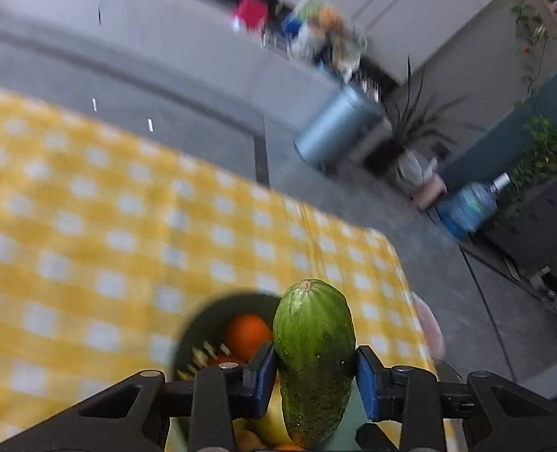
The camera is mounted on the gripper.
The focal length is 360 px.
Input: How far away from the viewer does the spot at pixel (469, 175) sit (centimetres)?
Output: 235.1 centimetres
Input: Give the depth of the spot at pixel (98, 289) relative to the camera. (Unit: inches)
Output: 12.1 inches
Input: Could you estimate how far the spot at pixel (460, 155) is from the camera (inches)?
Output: 88.1 inches
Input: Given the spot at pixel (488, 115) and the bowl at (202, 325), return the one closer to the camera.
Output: the bowl at (202, 325)
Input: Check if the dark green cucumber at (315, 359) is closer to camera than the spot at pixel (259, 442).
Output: yes
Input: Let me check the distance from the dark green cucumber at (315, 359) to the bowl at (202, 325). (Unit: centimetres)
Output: 17.6 centimetres
